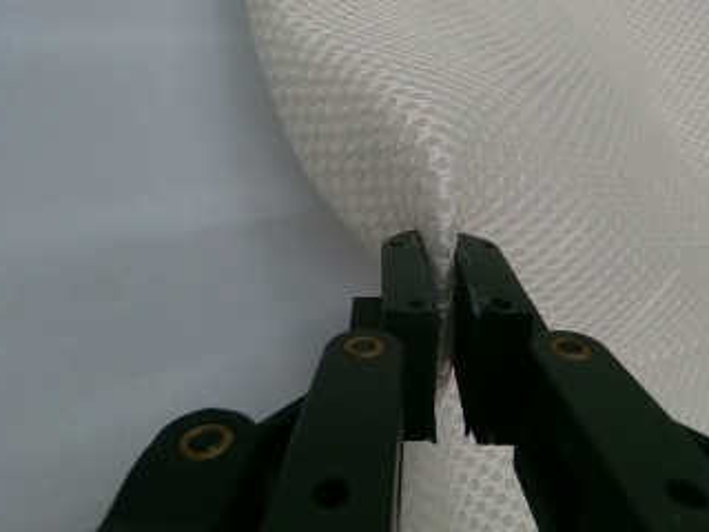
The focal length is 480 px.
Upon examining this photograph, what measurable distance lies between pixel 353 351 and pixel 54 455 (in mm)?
99

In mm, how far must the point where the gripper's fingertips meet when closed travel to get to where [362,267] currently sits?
56

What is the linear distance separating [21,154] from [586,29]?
0.233m

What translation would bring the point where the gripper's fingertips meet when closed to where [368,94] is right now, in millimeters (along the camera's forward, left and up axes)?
(17, 14, 47)

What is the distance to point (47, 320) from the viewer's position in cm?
13.4

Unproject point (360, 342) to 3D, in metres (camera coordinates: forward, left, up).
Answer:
(0.077, -0.001, -0.012)

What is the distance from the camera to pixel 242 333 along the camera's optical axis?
0.148 m

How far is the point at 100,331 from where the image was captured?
0.449 ft

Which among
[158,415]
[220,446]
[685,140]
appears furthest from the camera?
[685,140]

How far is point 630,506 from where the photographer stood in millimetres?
47

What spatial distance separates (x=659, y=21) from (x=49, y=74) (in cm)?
26.8

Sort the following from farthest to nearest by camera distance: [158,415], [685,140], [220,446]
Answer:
[685,140], [158,415], [220,446]

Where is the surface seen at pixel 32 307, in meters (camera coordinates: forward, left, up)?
(0.134, 0.086, -0.011)

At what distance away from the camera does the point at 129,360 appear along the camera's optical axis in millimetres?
137

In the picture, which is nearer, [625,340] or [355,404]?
[355,404]

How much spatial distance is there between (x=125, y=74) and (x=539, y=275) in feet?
0.497

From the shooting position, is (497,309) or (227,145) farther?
(227,145)

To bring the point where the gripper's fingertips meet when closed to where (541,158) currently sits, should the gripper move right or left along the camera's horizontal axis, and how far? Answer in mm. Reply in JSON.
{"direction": "right", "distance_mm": 53}

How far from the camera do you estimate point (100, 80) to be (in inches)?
6.04

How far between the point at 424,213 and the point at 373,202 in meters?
0.021

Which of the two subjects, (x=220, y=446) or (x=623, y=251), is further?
(x=623, y=251)

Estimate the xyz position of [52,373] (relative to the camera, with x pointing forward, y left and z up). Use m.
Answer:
(0.131, 0.079, -0.028)

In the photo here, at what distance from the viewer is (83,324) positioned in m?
0.136

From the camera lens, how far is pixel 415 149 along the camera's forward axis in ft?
0.381

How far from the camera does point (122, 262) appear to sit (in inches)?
5.62

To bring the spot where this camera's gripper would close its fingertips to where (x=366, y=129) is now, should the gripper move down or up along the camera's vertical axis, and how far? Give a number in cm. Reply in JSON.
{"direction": "up", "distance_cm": 3.8}

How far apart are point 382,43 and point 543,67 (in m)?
0.082
